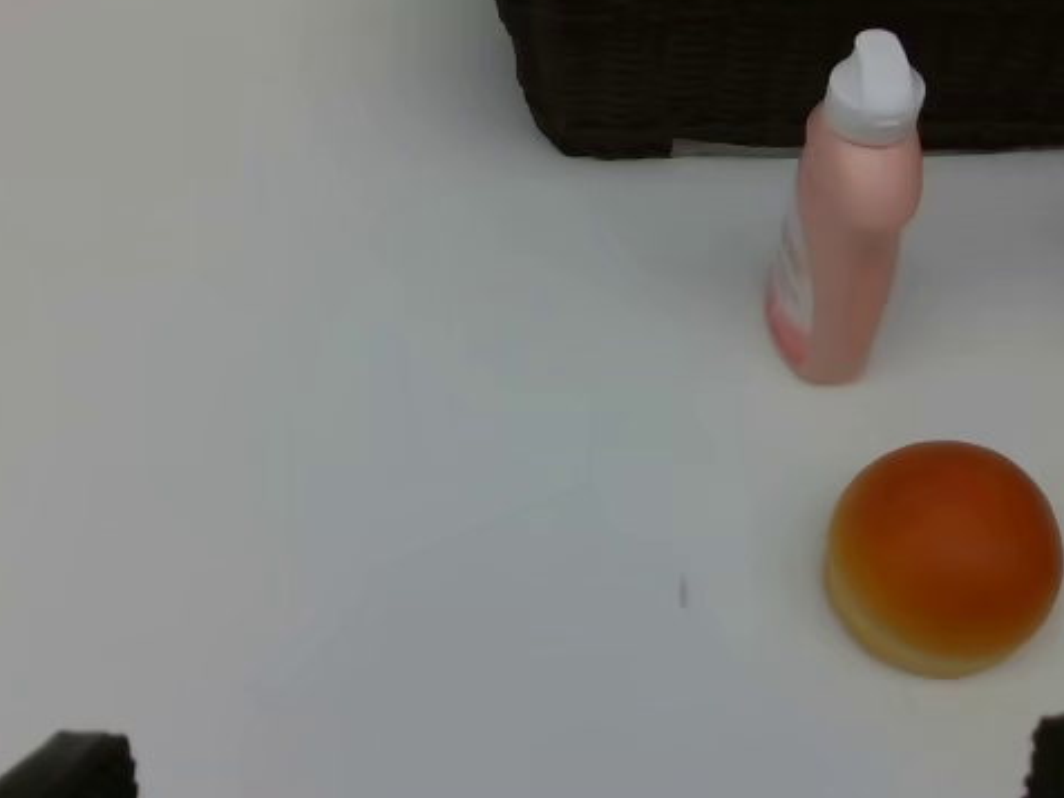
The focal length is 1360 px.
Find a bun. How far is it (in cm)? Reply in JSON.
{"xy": [942, 557], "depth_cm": 38.5}
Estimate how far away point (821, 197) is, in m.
0.422
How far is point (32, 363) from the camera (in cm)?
48.1
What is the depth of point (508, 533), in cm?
44.4
